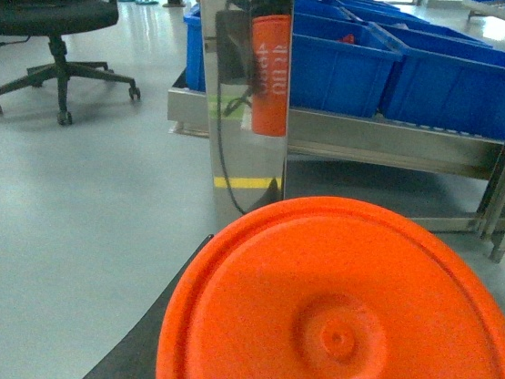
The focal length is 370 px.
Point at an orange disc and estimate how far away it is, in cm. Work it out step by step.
Pixel: (342, 306)
Edges: (176, 287), (485, 287)
Apparent size = 485 - 176 = 309 px
Physical size ≈ 6.3 cm
Distance from the camera = focal length · physical size / apparent size = 370 · 6.3 / 309 = 7.5 cm
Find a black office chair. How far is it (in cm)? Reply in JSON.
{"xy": [45, 6], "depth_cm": 150.1}
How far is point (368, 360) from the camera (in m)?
0.07
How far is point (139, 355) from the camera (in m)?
0.07
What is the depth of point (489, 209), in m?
0.88
